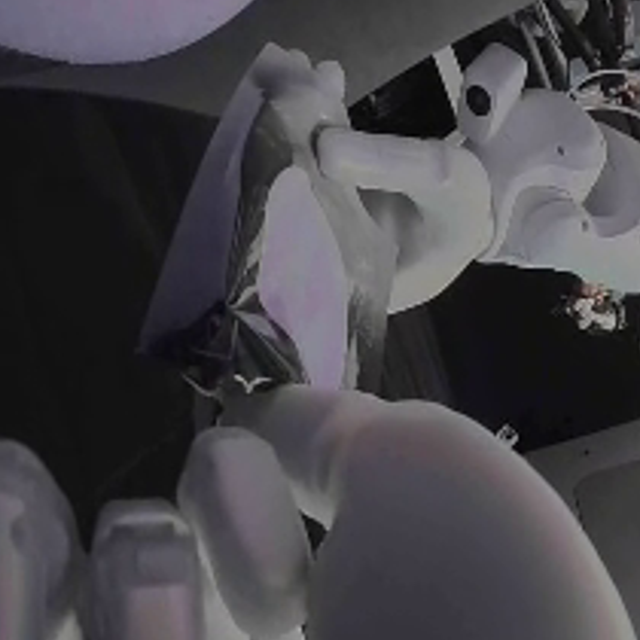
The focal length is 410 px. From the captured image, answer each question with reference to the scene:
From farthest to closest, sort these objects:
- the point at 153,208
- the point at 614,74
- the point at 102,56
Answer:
the point at 153,208 > the point at 614,74 > the point at 102,56

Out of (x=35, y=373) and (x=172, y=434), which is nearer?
(x=35, y=373)

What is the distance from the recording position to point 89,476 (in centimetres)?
55.9

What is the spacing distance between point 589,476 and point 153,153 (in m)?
2.606

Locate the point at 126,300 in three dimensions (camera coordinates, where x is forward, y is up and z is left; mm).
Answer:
(733, 43, 361)

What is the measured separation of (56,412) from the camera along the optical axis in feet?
1.784

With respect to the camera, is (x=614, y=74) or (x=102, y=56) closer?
(x=102, y=56)

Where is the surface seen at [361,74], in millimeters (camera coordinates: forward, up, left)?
(625, 312, -63)

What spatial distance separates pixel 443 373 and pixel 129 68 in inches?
106.39

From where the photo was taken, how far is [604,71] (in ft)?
2.144

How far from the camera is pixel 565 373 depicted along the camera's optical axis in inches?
100.99

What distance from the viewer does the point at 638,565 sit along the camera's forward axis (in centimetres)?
142.8

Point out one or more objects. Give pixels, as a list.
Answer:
- packet (288,260)

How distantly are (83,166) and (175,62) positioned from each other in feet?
1.484

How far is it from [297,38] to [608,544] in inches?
86.22

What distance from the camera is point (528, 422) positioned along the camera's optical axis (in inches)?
106.53

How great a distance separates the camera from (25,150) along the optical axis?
616 mm

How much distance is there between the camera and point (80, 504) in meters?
0.528
